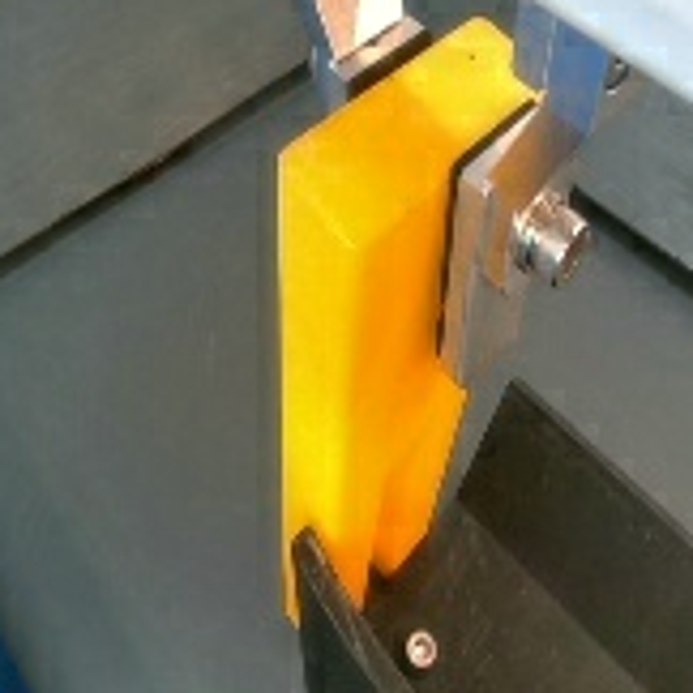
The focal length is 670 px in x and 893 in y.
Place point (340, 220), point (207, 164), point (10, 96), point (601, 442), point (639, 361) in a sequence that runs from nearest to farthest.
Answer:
point (340, 220)
point (601, 442)
point (639, 361)
point (10, 96)
point (207, 164)

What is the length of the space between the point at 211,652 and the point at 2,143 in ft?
0.670

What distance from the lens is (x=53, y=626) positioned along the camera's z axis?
229mm

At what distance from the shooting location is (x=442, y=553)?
235 mm

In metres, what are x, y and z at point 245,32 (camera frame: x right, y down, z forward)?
(-0.054, -0.128, 0.381)

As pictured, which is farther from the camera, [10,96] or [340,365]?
[10,96]

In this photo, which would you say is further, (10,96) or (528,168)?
(10,96)

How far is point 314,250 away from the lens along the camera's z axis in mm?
129

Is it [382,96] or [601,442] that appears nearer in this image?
[382,96]

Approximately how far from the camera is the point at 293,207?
12.9cm

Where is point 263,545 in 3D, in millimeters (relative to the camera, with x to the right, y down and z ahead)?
(-31, 55, 245)

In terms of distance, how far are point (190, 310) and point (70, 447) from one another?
0.069 meters

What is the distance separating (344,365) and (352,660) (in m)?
0.060

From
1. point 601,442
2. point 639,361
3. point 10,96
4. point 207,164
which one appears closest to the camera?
point 601,442

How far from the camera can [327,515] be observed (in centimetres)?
16.7

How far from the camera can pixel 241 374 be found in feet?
0.942

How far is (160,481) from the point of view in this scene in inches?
10.24

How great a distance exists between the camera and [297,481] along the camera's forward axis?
0.173 metres

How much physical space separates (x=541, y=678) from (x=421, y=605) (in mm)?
43

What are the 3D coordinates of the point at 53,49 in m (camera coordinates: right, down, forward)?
(-0.136, -0.103, 0.328)

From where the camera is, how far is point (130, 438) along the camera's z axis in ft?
0.888

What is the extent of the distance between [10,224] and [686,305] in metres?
0.314

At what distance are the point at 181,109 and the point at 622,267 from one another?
231mm
